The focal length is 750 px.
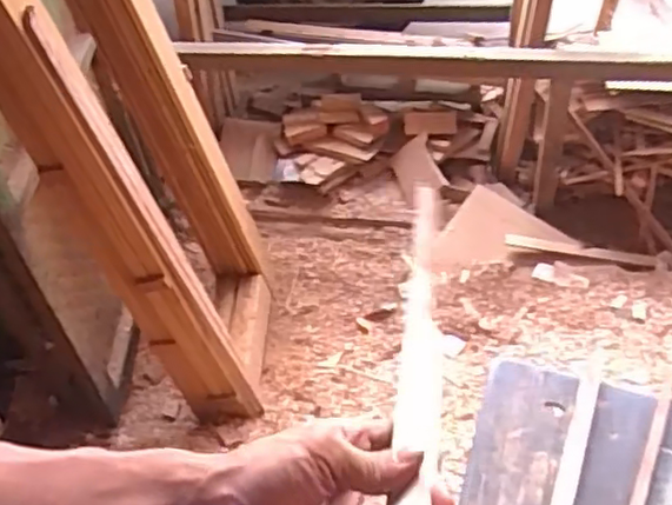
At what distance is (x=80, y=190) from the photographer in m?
1.162

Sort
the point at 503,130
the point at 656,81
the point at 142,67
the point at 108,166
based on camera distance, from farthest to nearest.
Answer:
1. the point at 503,130
2. the point at 656,81
3. the point at 142,67
4. the point at 108,166

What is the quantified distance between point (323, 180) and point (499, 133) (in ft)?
1.597

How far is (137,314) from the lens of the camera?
1418 mm

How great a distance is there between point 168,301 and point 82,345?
11.27 inches

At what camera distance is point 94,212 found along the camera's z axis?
1.195 meters

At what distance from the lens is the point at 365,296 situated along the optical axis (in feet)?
6.189

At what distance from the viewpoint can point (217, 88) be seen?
6.873 ft

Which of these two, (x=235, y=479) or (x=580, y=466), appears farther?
(x=580, y=466)

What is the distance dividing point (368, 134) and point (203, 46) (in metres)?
0.512

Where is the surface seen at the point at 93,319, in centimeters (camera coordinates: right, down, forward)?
(-53.4, 13.8, 167.1)

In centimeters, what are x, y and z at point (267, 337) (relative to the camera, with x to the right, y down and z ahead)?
(-16.6, 19.2, 184.6)

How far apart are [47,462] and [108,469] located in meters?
0.031

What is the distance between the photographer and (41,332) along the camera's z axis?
1.392 metres

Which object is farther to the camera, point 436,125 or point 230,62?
point 436,125

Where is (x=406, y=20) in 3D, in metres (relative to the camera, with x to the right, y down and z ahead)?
(0.195, -0.645, 1.993)

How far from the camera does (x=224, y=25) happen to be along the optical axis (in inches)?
81.16

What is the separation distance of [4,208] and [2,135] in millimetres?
147

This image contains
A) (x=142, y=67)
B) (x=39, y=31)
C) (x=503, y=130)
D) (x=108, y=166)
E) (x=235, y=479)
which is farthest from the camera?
(x=503, y=130)

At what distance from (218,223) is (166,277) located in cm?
46.9

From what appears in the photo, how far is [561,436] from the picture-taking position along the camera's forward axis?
2.378ft

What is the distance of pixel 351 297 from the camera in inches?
74.34

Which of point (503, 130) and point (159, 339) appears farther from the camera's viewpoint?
point (503, 130)
